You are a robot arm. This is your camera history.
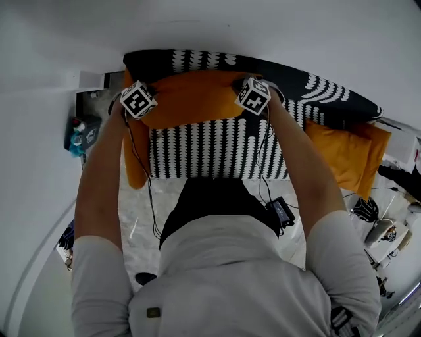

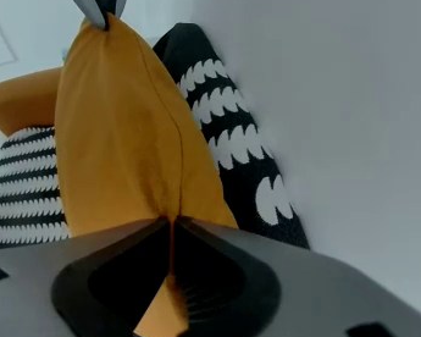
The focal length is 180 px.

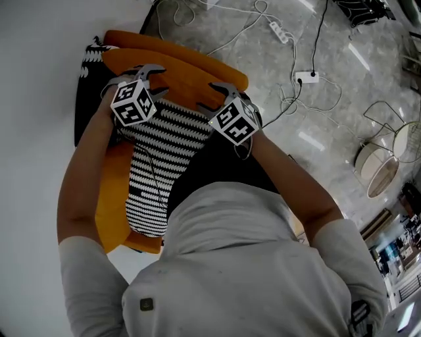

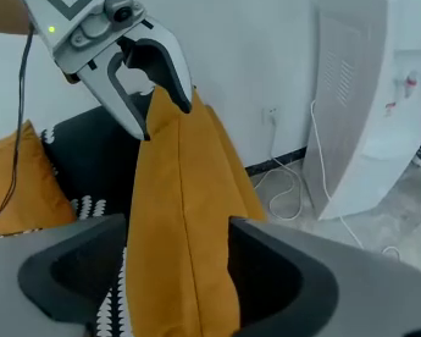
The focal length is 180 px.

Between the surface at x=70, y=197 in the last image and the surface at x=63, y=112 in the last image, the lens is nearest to the surface at x=63, y=112 in the last image.
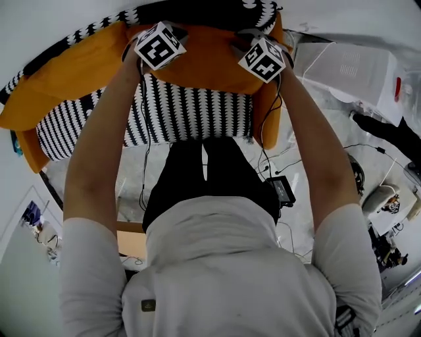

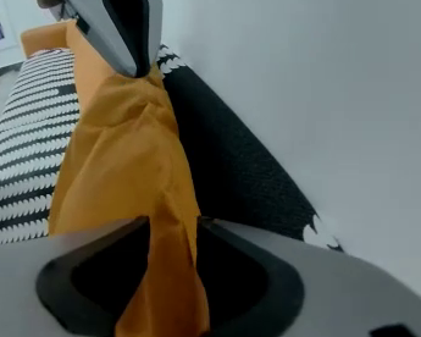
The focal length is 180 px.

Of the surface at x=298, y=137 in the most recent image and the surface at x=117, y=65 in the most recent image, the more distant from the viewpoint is the surface at x=298, y=137 in the most recent image.
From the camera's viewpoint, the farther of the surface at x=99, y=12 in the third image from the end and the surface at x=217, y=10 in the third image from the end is the surface at x=217, y=10 in the third image from the end.
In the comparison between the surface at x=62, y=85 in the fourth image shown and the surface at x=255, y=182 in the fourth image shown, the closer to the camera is the surface at x=62, y=85 in the fourth image shown.
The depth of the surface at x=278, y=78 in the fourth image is 63 cm.
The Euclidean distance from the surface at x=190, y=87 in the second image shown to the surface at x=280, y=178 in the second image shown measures 18 cm.
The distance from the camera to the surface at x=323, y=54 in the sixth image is 16 cm.
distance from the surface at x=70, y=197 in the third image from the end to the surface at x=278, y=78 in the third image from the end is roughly 94 cm
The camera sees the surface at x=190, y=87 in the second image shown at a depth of 26 cm.
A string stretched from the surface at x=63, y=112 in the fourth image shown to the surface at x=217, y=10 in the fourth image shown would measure 63 cm.
